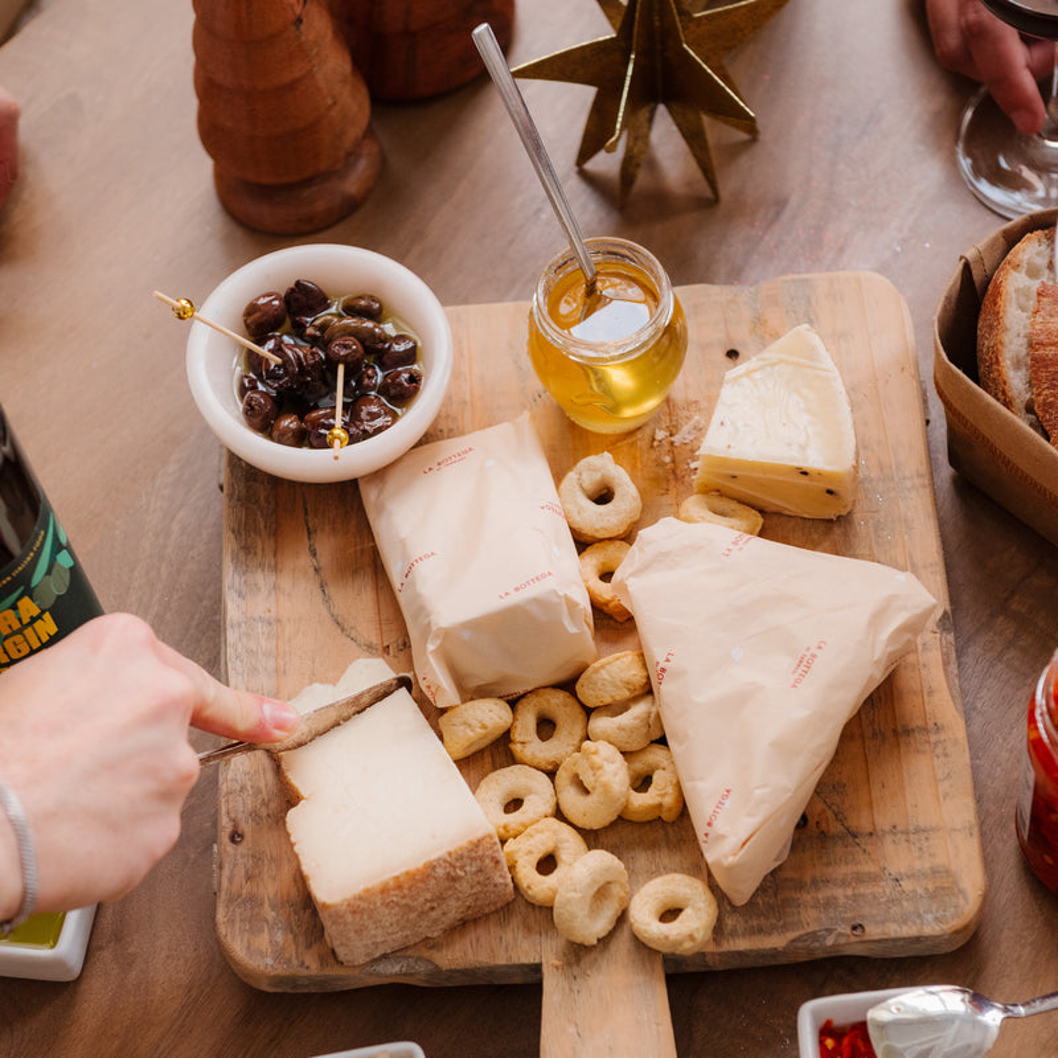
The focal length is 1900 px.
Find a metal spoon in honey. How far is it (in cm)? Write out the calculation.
Location: (540, 160)
Edges: (482, 23), (601, 306)
Apparent size = √((601 - 482)² + (306 - 23)²) = 307 px
Physical size ≈ 12.9 cm
Depth = focal length × physical size / apparent size = 1900 × 12.9 / 307 = 79.8 cm
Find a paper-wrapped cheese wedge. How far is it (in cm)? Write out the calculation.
Location: (758, 672)
Edges: (742, 902), (769, 542)
Apparent size = √((769 - 742)² + (902 - 542)²) = 361 px
Physical size ≈ 15.0 cm
Depth = focal length × physical size / apparent size = 1900 × 15.0 / 361 = 78.9 cm
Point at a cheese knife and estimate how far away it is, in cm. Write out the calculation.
Location: (315, 722)
Edges: (201, 765), (410, 683)
Apparent size = √((410 - 201)² + (765 - 683)²) = 225 px
Physical size ≈ 9.4 cm
Depth = focal length × physical size / apparent size = 1900 × 9.4 / 225 = 79.4 cm
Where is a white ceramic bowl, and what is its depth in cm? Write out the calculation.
Location: (335, 283)
Edges: (192, 386), (446, 325)
Apparent size = √((446 - 192)² + (386 - 325)²) = 261 px
Physical size ≈ 11.8 cm
Depth = focal length × physical size / apparent size = 1900 × 11.8 / 261 = 85.9 cm
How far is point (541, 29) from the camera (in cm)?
100.2
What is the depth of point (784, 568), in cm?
80.6
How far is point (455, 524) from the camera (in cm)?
83.1
